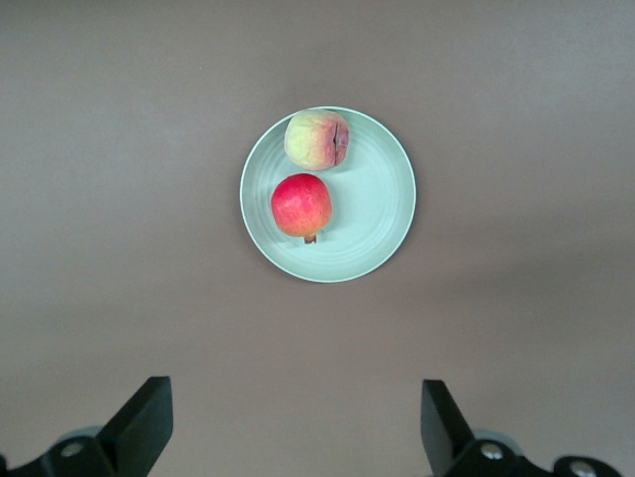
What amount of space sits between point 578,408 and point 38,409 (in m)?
0.79

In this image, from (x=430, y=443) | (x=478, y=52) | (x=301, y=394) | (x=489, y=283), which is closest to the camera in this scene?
(x=430, y=443)

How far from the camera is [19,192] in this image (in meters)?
0.59

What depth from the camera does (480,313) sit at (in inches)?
22.78

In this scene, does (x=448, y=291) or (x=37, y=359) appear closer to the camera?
(x=448, y=291)

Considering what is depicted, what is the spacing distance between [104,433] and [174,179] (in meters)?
0.49

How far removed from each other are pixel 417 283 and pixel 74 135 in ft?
1.65

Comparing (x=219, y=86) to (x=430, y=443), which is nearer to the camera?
(x=430, y=443)

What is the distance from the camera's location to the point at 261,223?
564 millimetres

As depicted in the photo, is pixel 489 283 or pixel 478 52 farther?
pixel 489 283

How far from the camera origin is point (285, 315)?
1.951 feet

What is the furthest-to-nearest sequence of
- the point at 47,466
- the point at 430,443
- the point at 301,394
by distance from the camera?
the point at 301,394
the point at 430,443
the point at 47,466

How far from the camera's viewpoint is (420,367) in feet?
1.95

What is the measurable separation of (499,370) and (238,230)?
0.41 m

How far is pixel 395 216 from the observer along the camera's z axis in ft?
1.82

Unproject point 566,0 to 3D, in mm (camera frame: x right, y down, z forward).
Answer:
(312, -297, 513)

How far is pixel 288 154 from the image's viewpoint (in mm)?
505

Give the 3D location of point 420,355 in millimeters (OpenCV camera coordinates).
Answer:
(145, 165, 592)

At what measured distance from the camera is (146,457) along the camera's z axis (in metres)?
0.13

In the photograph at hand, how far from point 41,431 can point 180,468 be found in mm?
215

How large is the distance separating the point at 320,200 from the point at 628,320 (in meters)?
0.46

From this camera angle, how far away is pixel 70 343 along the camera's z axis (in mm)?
618

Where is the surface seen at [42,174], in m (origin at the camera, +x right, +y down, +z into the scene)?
(-0.374, -0.086, 0.581)
